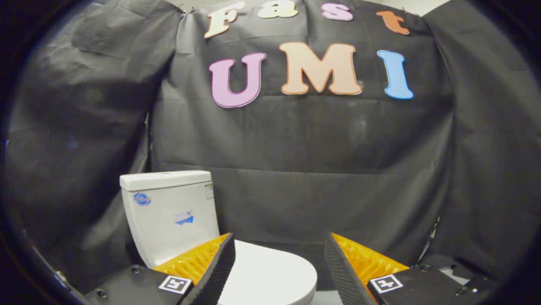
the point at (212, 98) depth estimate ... 0.867 m
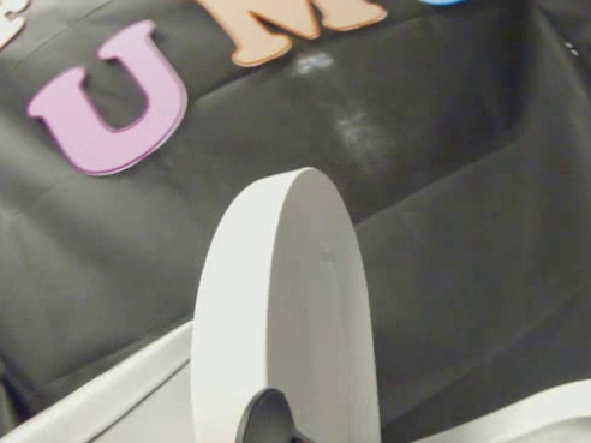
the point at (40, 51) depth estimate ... 0.647 m
